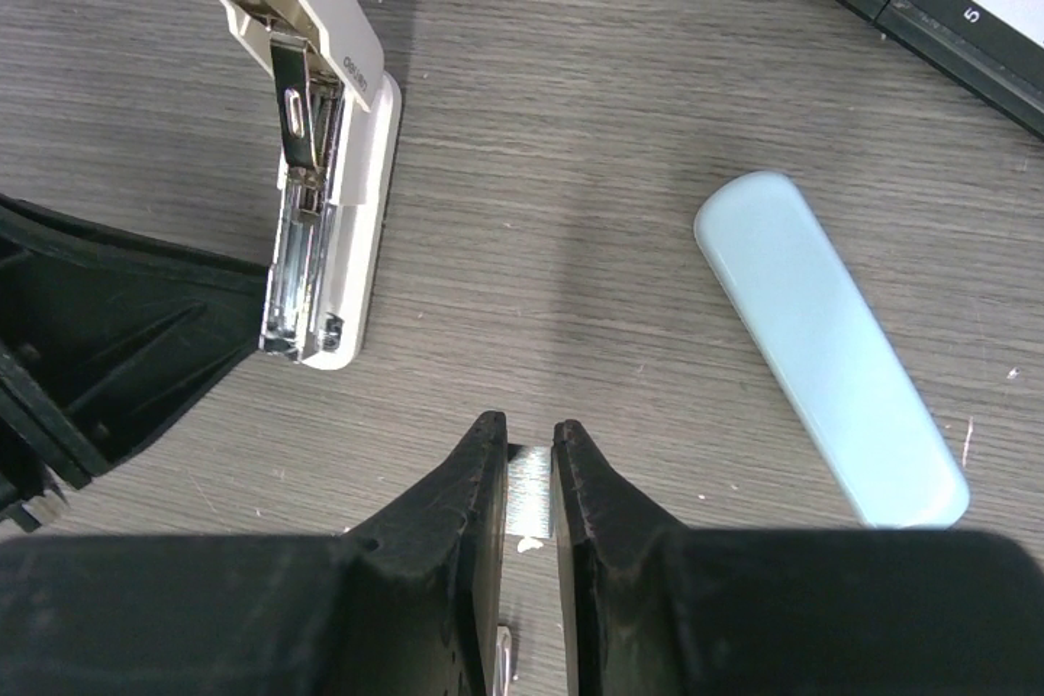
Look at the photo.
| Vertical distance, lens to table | 20.8 centimeters |
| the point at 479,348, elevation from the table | 0.0 centimeters |
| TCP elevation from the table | 7.2 centimeters |
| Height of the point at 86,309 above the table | 7.5 centimeters |
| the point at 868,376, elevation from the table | 4.5 centimeters |
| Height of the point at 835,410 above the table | 4.6 centimeters |
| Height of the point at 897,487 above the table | 5.0 centimeters |
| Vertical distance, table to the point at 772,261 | 4.0 centimeters |
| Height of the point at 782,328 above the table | 4.2 centimeters |
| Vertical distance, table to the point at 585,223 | 0.0 centimeters |
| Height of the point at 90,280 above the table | 7.5 centimeters |
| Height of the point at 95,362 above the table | 7.3 centimeters |
